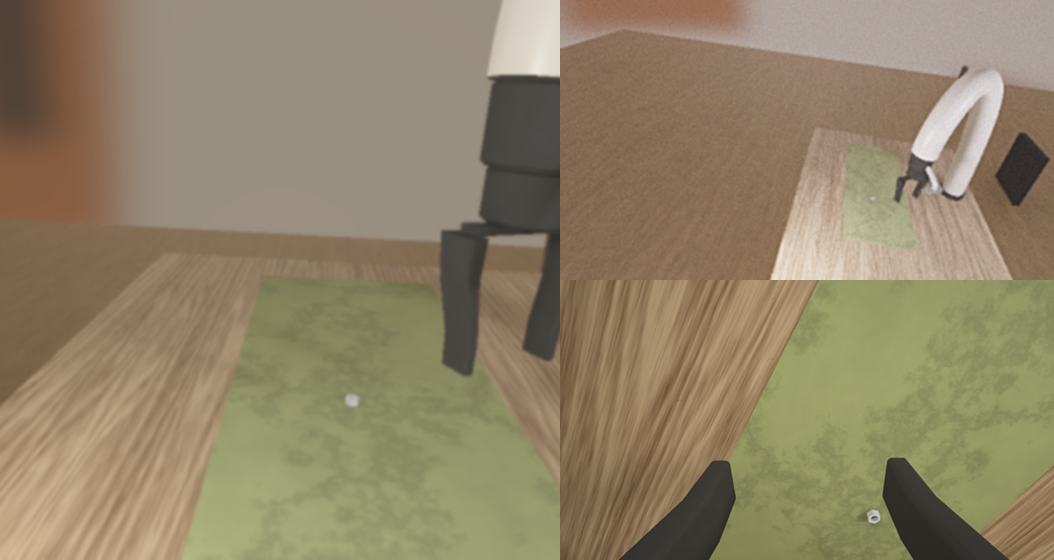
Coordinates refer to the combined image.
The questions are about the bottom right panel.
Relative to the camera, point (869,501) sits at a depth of 203 mm.
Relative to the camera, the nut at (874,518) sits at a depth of 208 mm.
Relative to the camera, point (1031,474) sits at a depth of 198 mm.
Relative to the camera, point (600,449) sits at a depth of 174 mm.
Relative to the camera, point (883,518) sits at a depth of 211 mm.
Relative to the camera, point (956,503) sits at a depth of 208 mm.
